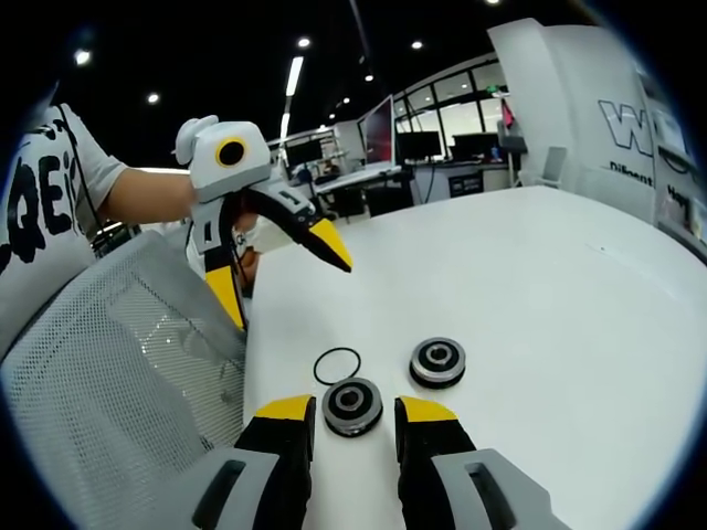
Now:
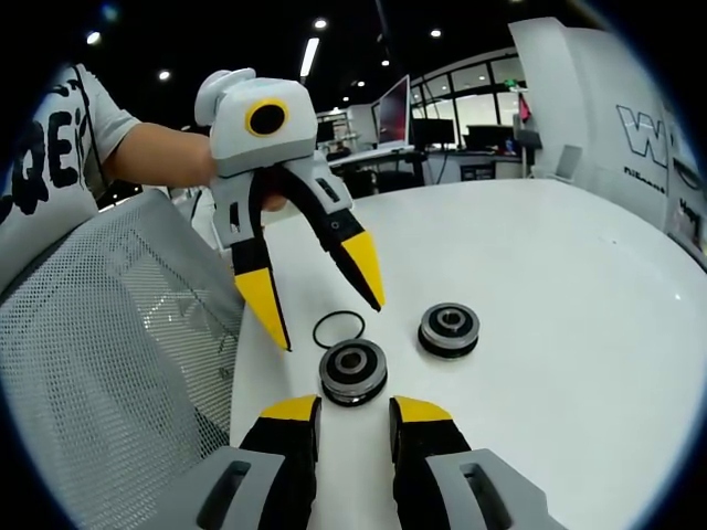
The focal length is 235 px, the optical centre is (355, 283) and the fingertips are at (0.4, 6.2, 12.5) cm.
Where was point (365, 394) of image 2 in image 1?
[364, 426]
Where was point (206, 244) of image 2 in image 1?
[202, 281]
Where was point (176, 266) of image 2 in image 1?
[174, 303]
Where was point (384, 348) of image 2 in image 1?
[378, 384]
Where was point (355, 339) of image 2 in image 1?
[352, 377]
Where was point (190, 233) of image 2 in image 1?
[187, 272]
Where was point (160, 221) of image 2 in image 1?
[158, 262]
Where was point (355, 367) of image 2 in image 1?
[353, 404]
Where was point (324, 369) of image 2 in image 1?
[326, 406]
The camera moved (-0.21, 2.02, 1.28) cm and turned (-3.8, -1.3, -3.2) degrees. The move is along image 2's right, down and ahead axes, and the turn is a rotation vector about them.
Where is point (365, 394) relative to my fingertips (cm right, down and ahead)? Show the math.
In image 1: (364, 426)
Lens distortion: too large to triangulate
Depth by eye ≈ 12.4 cm
Right of the camera ≈ 0.6 cm
Down from the camera ≈ 6.4 cm
Offset = (right, down, depth) − fingertips = (0.6, 6.4, 12.4) − (0.4, 6.2, 12.5) = (0.2, 0.2, -0.1) cm
If I closed now, would that point be between the fingertips? yes
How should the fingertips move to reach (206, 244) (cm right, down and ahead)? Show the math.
In image 1: (202, 281)
Lens distortion: too large to triangulate
Depth by eye ≈ 25.7 cm
Right of the camera ≈ -19.3 cm
Down from the camera ≈ -5.0 cm
Offset = (right, down, depth) − fingertips = (-19.3, -5.0, 25.7) − (0.4, 6.2, 12.5) = (-19.7, -11.2, 13.2) cm
If I closed now, would that point be between the fingertips? no
